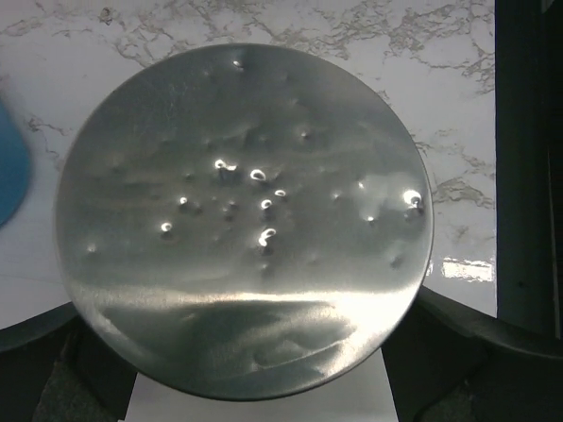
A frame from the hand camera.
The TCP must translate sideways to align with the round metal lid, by 0.3 centimeters left.
